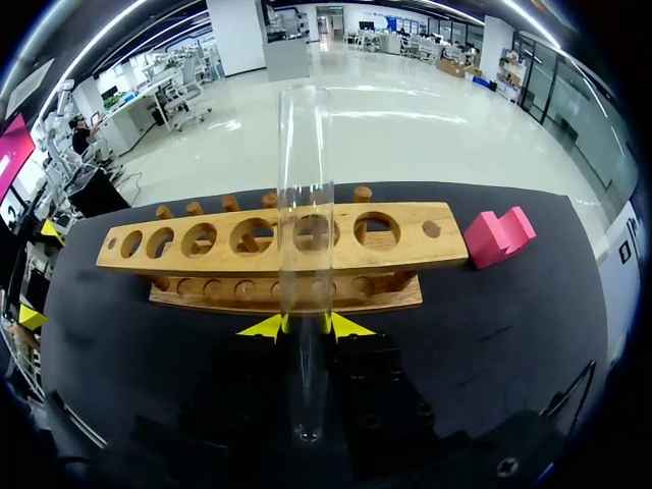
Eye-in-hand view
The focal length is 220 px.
In terms of distance from the camera, does pixel 455,134 exceed pixel 292,116? Answer yes or no.
Answer: Yes
does pixel 424,74 sit further than 20 ft away from the lens
Answer yes or no.
Answer: No
Does the camera see pixel 321,343 at a greater distance than pixel 144,186? Answer yes or no.
Answer: No
Pick the farther one: pixel 195,265 or pixel 393,158.
Answer: Pixel 393,158
